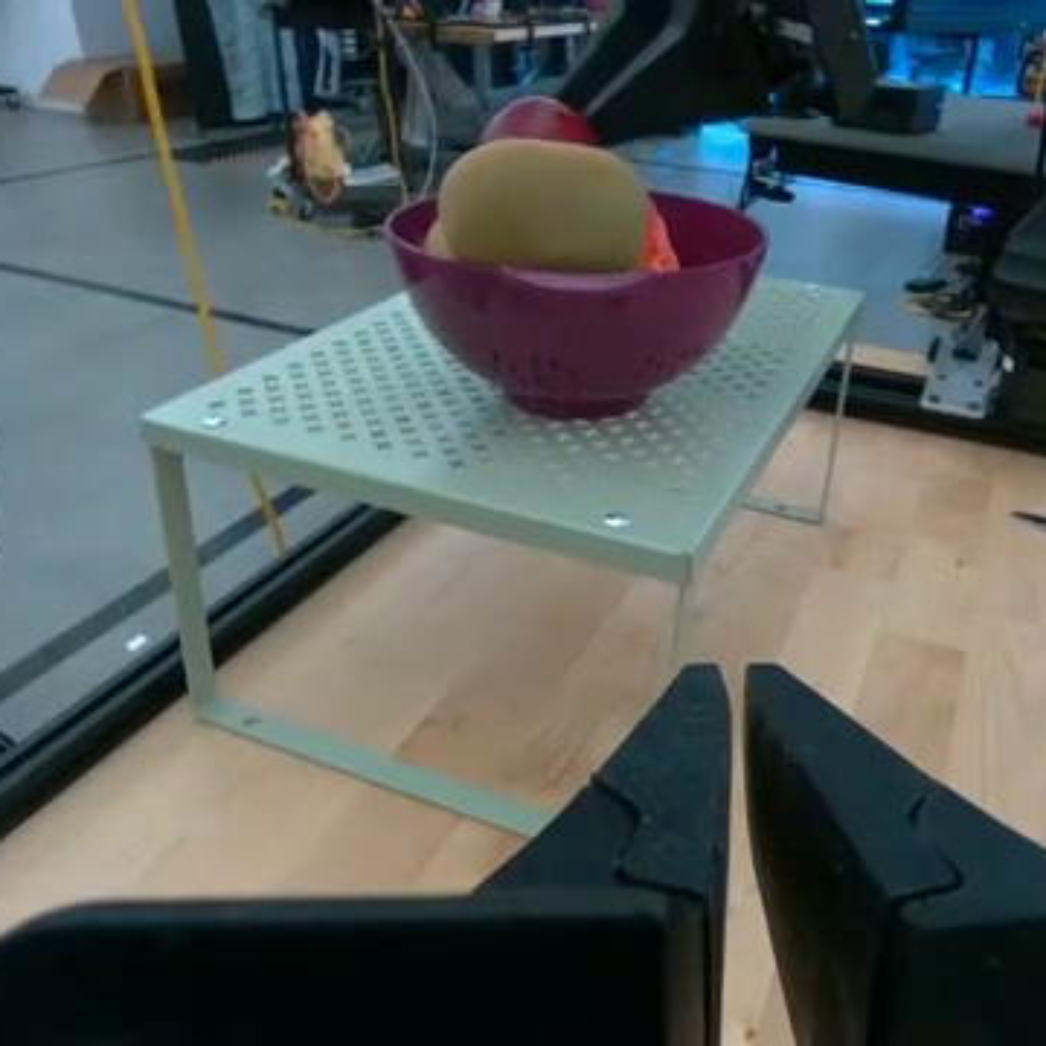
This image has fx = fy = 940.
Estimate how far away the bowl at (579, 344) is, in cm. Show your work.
Physical size ~ 12.1 cm
Edges: (415, 310), (741, 302)
Size in the image = sqrt((741 - 415)**2 + (310 - 302)**2) = 326 px
Distance = focal length * physical size / size in the image = 940 * 12.1 / 326 = 34.9 cm
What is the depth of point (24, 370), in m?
2.738
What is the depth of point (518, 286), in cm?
31.0
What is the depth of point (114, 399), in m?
2.606
